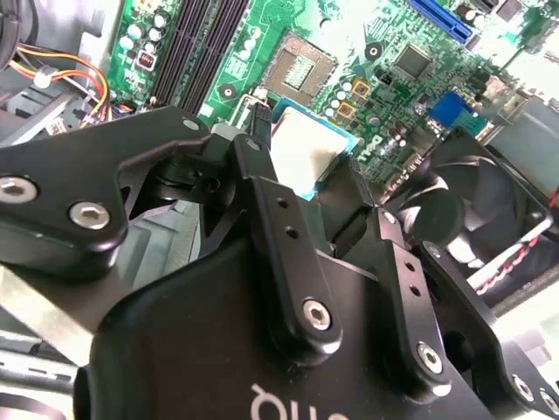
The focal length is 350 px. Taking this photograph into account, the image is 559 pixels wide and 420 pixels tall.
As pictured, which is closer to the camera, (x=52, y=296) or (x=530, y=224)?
(x=52, y=296)

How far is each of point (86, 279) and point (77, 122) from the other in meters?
0.244

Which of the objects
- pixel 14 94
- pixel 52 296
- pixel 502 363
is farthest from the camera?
pixel 14 94

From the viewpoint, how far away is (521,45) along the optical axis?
237 millimetres

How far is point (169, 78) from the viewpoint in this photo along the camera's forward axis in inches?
9.44

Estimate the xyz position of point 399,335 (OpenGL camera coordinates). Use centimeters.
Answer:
(2.7, -2.8, -7.6)

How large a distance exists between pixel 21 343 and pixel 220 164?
184 millimetres

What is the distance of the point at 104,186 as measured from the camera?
0.072 metres

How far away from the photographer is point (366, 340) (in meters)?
0.077

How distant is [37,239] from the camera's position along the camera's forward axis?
0.189ft

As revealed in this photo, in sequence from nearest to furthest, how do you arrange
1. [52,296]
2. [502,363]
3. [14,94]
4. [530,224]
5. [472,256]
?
[52,296] < [502,363] < [530,224] < [472,256] < [14,94]

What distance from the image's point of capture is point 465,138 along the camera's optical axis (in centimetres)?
21.0

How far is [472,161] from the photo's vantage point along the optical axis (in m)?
0.206

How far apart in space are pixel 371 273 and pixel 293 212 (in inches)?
1.30

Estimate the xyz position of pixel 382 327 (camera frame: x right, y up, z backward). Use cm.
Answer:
(2.5, -2.9, -8.3)

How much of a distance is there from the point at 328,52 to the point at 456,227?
0.461 ft

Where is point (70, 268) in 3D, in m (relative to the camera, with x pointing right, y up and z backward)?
(-0.038, -0.011, -0.062)

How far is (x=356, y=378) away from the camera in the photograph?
6.8 centimetres

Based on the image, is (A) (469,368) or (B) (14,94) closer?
(A) (469,368)

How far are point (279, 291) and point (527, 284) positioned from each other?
0.156 m

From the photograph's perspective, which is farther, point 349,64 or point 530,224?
point 349,64

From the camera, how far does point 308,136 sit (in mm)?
147

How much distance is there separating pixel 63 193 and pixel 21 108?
0.257 metres
